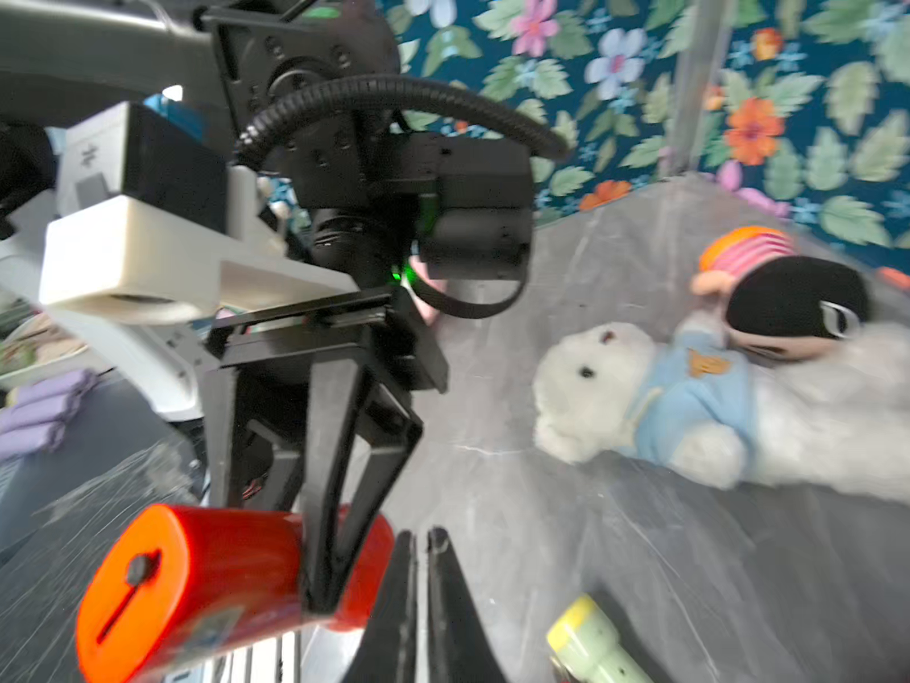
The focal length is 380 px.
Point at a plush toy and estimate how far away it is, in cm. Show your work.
Pixel: (797, 302)
Edges: (701, 257), (851, 337)
Apparent size = √((851 - 701)² + (337 - 257)²) = 170 px
Physical size ≈ 16.9 cm
Distance = focal length × physical size / apparent size = 380 × 16.9 / 170 = 37.8 cm
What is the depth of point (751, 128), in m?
0.557
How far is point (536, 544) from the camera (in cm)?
35.6
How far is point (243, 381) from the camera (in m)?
0.156
